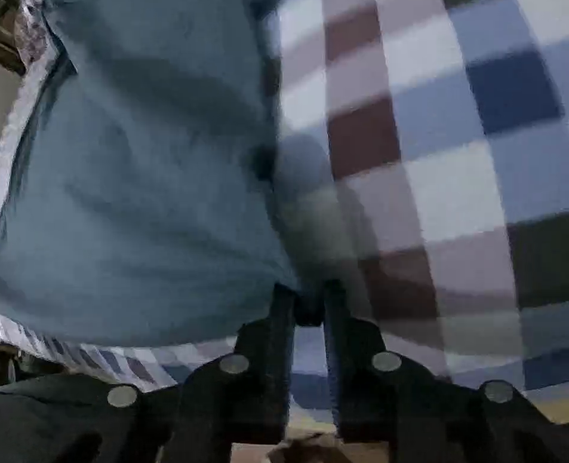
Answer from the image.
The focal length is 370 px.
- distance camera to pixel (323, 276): 12.3 centimetres
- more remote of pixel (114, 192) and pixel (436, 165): pixel (114, 192)
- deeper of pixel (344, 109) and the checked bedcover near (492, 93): pixel (344, 109)
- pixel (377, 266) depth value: 11.1 centimetres
